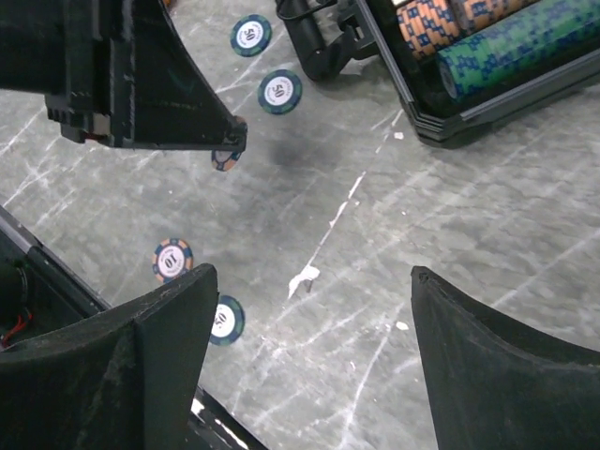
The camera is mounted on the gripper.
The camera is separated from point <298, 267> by 12.7 in.
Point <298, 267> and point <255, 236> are 1.8 in apart.
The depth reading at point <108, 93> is 8.0 in.
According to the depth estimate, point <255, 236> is 13.4 in from the camera.
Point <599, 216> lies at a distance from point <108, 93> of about 11.7 in.
